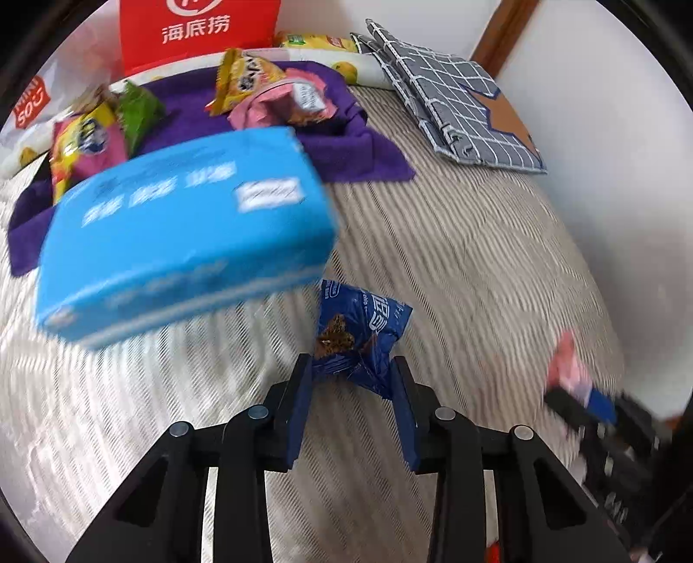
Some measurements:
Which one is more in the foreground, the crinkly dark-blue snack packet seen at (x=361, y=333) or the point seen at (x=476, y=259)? crinkly dark-blue snack packet
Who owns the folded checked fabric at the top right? The photo can't show who owns it, so I can't tell.
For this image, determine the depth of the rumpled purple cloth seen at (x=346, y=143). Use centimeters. 16.7
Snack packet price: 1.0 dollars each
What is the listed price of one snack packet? 1.0 dollars
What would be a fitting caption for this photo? A black gripper closes around a small dark-blue snack packet on a ribbed beige cloth.
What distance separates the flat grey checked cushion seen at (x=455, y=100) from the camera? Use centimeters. 28.6
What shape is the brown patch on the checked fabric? It appears to be a star.
